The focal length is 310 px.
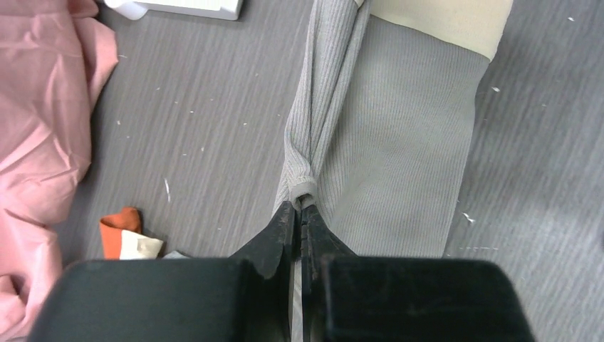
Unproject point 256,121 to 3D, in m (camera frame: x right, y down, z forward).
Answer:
(-0.040, -0.045, 0.267)

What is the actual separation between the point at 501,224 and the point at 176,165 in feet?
0.914

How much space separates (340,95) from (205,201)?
0.632ft

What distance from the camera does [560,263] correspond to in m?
0.162

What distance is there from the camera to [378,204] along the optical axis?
0.542 feet

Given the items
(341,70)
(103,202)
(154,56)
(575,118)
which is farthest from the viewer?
(103,202)

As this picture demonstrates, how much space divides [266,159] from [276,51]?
0.093 m

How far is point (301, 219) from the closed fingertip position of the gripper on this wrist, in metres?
0.031

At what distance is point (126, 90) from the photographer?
0.364 metres

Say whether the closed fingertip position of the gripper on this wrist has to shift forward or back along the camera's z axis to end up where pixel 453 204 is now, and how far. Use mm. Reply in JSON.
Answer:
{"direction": "forward", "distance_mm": 28}

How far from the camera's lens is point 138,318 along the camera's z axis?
30 millimetres

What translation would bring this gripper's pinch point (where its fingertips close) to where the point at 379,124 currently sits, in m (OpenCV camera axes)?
(0.044, -0.043, 0.012)

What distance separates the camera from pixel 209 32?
303 millimetres

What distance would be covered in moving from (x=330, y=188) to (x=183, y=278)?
123 millimetres

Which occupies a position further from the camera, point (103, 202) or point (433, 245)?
point (103, 202)

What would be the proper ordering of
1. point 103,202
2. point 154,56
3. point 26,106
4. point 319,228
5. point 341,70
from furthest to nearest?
point 103,202 > point 154,56 > point 26,106 > point 341,70 > point 319,228

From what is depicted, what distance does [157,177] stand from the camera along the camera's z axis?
1.061ft

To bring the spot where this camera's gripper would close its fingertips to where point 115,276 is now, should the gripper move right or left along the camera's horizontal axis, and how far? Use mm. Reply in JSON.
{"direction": "left", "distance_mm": 18}

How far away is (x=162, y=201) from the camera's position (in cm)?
31.7

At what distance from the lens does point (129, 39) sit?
36.8 centimetres

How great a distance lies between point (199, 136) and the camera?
29.8cm

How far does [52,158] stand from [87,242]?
11.8 cm

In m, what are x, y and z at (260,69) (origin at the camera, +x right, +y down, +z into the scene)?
(-0.036, -0.091, 0.270)

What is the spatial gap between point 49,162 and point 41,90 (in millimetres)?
73

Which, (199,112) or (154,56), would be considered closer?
(199,112)

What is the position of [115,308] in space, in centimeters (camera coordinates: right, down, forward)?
(-1.9, 1.4, 3.1)

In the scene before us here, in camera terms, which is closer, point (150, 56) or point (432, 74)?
point (432, 74)
